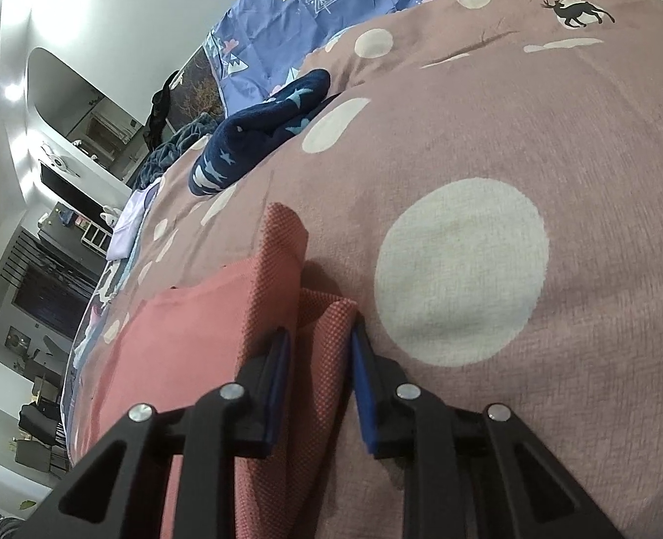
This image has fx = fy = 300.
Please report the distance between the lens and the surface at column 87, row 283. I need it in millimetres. Its depth is about 3481 millimetres.
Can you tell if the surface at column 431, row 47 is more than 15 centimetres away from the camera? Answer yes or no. Yes.
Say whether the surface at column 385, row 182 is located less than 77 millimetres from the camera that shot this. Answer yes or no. No.
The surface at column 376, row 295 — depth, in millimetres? The camera is 110 millimetres from the surface at column 376, row 295.
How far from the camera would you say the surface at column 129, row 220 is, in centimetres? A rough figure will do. 89 centimetres, roughly.
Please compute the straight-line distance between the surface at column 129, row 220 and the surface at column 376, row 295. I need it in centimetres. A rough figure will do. About 109 centimetres.
